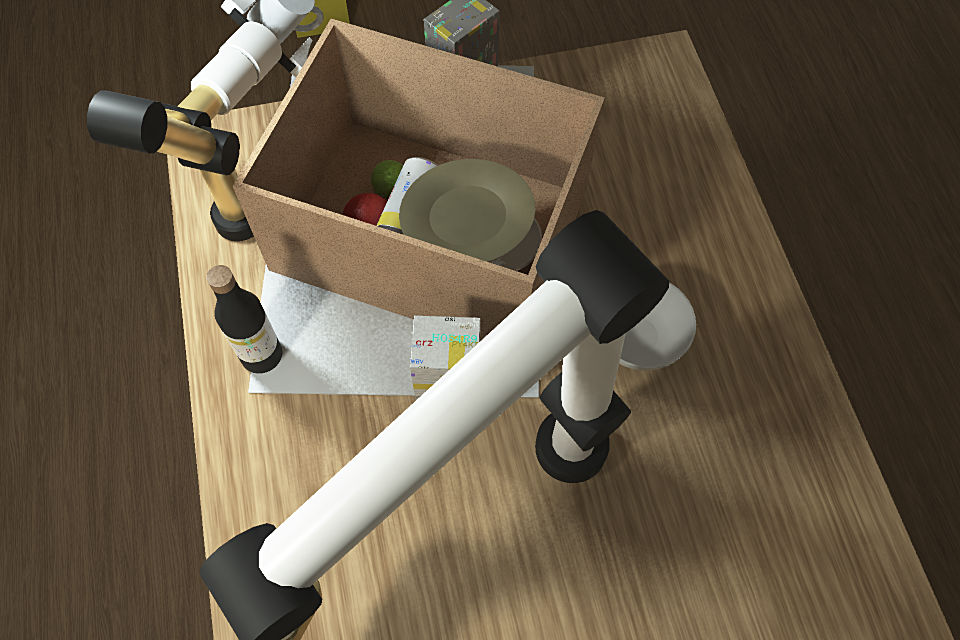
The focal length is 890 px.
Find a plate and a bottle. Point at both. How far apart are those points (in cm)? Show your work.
Plate: at (469, 208), depth ≈ 122.6 cm
Bottle: at (244, 322), depth ≈ 111.5 cm
Offset in the image plane ≈ 32.2 cm
Depth offset = 122.6 - 111.5 = 11.1 cm
Total distance = √(offset in the image plane² + depth offset²) = √(32.2² + 11.1²) = 34.1 cm
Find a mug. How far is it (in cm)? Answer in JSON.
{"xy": [284, 16], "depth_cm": 130.8}
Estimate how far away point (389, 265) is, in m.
1.157
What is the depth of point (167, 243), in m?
2.230
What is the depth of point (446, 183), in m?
1.248
